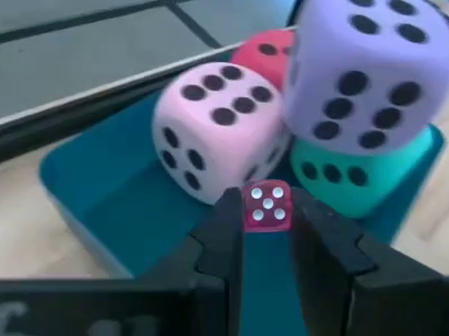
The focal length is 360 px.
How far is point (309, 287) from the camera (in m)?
0.081
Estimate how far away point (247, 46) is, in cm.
29.5
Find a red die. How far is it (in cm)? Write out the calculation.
Location: (268, 192)
Edge pixels: (267, 180), (267, 231)
Size in the image = 231 - 180 = 51 px
True size ~ 1.4 cm
Depth = focal length * true size / size in the image = 360 * 1.4 / 51 = 9.9 cm
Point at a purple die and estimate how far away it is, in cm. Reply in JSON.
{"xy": [371, 75], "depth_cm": 18.1}
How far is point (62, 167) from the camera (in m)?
0.220
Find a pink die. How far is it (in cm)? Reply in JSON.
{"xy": [221, 135], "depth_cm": 22.4}
